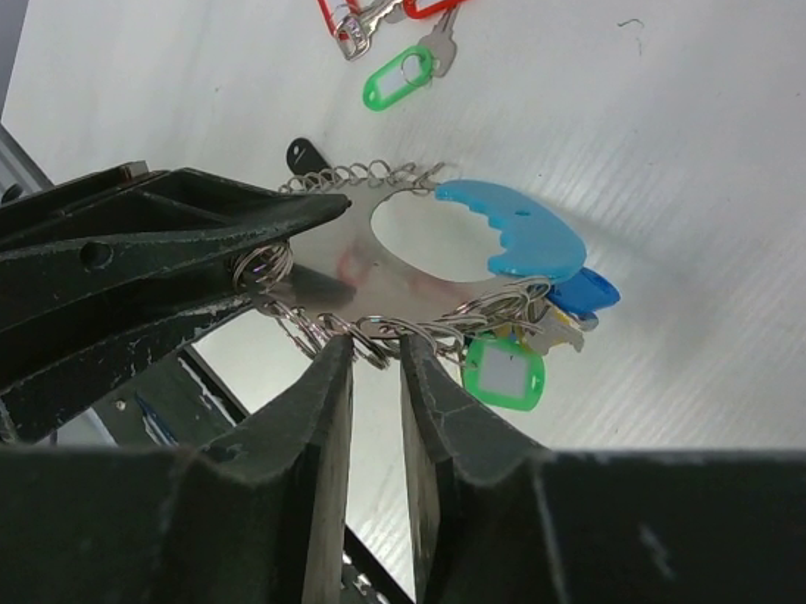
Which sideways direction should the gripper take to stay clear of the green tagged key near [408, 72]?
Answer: Left.
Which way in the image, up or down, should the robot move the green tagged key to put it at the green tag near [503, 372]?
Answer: Down.
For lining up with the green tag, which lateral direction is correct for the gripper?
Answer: Right.
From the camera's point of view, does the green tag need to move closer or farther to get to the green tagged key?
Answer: Farther.
